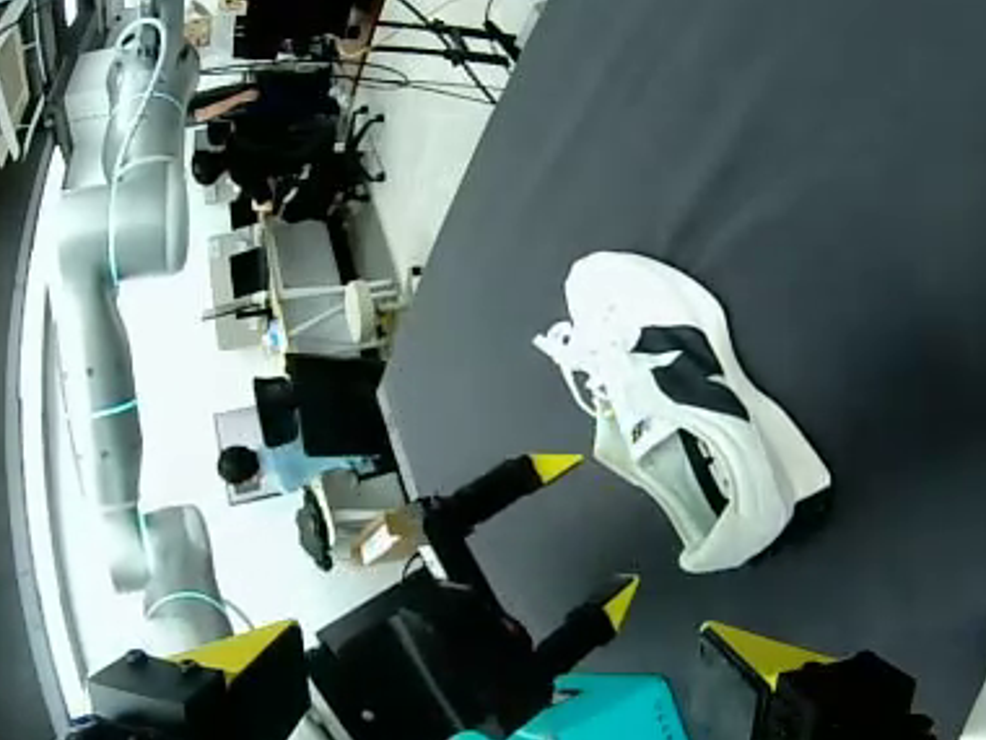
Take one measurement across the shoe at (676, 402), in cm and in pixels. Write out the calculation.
Real span ≈ 12.6 cm
Edges: (595, 456), (736, 363)
Span in pixels = sqrt((736 - 595)^2 + (456 - 363)^2) = 169 px
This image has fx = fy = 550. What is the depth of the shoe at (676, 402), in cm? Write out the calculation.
Distance from the camera = focal length * real span / span in pixels = 550 * 12.6 / 169 = 41.0 cm
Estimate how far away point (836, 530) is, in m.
0.336
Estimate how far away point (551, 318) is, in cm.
60.1
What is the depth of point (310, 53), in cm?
334.2
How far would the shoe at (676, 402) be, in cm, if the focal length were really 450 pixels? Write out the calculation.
Distance from the camera = focal length * real span / span in pixels = 450 * 12.6 / 169 = 33.6 cm
